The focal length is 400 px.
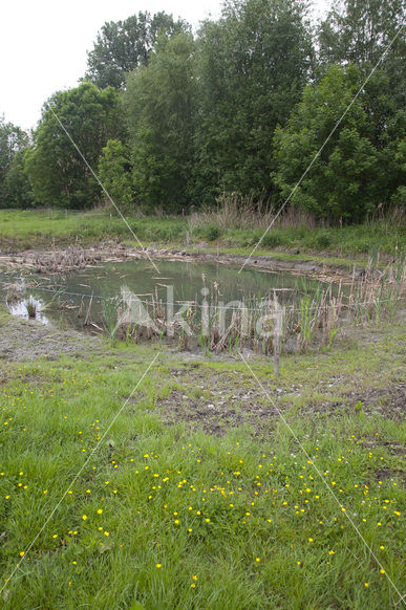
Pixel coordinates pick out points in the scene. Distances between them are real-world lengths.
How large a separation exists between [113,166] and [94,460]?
1067 inches

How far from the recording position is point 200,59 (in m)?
22.8

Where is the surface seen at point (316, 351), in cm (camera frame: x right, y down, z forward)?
(195, 81, 686)

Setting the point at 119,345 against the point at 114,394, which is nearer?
the point at 114,394

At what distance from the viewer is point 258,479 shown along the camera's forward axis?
2.81m

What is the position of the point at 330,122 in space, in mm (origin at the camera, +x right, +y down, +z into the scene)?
(5243, -7495, 16537)

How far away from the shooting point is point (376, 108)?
1807 centimetres

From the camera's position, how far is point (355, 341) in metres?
7.06

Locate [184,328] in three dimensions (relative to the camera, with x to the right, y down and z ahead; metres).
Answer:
(-0.34, 0.43, 7.19)

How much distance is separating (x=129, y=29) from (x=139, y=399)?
175 feet

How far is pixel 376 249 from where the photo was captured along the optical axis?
13.6 m

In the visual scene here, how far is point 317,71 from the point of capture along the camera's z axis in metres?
20.6

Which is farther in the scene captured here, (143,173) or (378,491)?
(143,173)

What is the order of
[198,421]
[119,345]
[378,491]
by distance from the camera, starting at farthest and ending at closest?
1. [119,345]
2. [198,421]
3. [378,491]

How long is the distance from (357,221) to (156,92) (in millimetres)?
17023

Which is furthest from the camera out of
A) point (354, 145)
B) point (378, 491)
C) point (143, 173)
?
point (143, 173)

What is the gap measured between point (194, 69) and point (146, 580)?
27.3 meters

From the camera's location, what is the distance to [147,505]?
2.48 metres

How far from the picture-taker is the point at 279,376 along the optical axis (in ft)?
17.9

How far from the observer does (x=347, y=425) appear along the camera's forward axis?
3664 mm

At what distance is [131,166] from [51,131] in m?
6.81

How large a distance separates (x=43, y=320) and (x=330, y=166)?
42.4 feet

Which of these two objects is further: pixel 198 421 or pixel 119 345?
pixel 119 345
